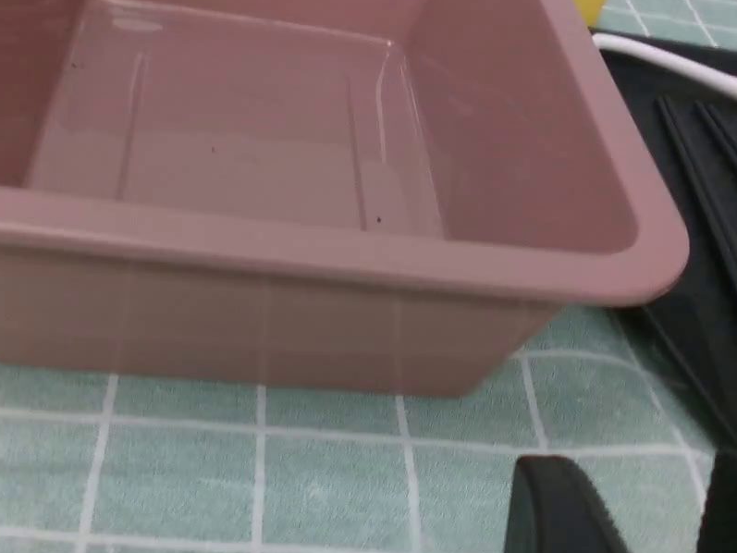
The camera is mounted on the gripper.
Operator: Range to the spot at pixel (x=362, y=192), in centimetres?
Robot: 35.6 cm.
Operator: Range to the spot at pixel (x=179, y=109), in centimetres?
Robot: 37.0 cm.
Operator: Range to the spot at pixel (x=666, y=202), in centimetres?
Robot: 24.0 cm.
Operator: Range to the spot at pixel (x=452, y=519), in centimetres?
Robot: 25.0 cm.
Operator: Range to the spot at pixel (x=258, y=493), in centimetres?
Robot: 24.0 cm.
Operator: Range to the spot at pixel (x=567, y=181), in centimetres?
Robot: 27.3 cm.
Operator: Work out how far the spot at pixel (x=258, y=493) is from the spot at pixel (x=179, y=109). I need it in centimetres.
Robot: 19.6 cm.
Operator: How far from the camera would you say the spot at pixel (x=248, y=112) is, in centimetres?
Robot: 37.9 cm.
